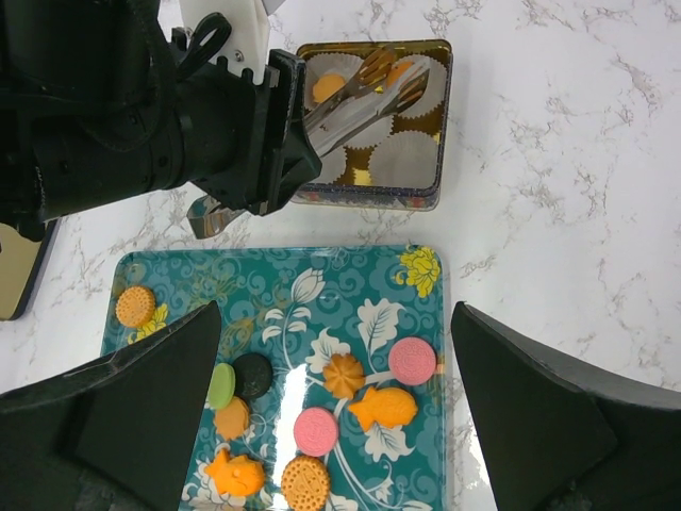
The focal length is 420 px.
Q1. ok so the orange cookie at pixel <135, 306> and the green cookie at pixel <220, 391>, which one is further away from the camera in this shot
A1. orange cookie

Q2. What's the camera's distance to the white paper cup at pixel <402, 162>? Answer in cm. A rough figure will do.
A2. 44

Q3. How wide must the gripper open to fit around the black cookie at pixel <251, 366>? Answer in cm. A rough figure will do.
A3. 4

